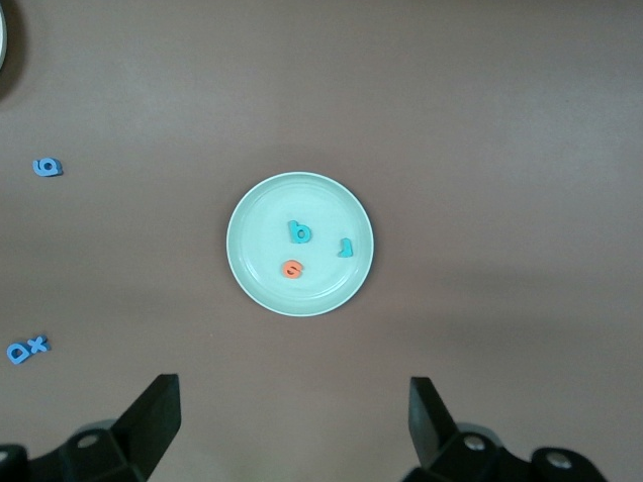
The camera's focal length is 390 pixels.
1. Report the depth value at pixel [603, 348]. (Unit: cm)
About 56.4 cm.
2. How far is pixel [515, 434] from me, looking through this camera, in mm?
Looks like 592 mm.
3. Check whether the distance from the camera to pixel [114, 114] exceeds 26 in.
No
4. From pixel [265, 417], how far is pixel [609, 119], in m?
approx 0.644 m
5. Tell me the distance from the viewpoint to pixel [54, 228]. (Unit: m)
Estimated at 0.560 m.
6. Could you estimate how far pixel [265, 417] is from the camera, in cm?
Close to 60.3 cm.
